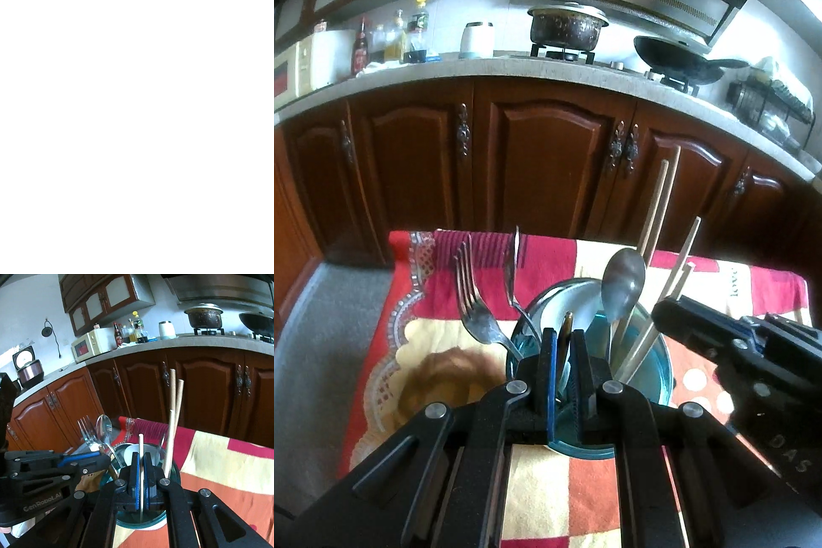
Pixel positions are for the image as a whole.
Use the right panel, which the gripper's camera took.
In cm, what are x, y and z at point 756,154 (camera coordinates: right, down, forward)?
(64.6, -37.8, 55.2)

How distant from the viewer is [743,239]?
795mm

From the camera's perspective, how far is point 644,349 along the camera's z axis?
0.166m

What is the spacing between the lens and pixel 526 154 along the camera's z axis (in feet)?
2.075

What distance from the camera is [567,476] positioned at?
0.201 meters

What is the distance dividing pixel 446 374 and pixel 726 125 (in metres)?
0.828

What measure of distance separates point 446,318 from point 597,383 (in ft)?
0.904

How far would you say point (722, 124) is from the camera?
1.633 ft

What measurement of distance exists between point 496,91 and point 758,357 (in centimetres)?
66.9

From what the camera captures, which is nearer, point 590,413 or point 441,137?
point 590,413

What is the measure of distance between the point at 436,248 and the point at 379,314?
72.7 centimetres

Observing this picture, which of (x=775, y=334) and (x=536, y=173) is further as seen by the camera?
(x=536, y=173)

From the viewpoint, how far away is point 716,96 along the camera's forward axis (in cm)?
84.8

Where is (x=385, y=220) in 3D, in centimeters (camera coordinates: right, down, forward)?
(-57.0, -18.8, 77.1)

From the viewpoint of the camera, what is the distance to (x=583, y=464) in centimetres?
21.1

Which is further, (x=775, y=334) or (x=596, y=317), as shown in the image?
(x=596, y=317)

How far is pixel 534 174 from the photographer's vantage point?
675mm
